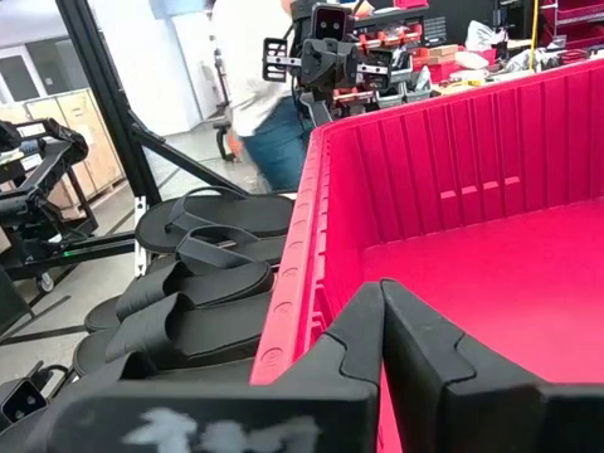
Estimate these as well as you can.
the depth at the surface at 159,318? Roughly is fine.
Estimated at 19 inches.
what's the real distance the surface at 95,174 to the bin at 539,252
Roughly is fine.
They're about 170 inches apart.
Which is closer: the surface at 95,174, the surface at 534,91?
Closer: the surface at 534,91
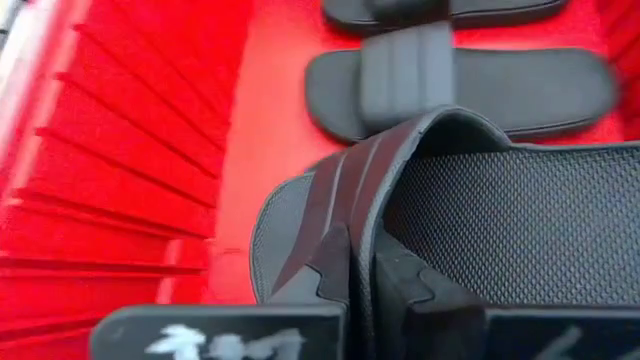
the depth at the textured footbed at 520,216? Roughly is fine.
Estimated at 5 inches.
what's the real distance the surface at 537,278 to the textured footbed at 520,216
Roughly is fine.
They're about 1 inch apart.
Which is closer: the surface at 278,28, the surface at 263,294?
Closer: the surface at 263,294
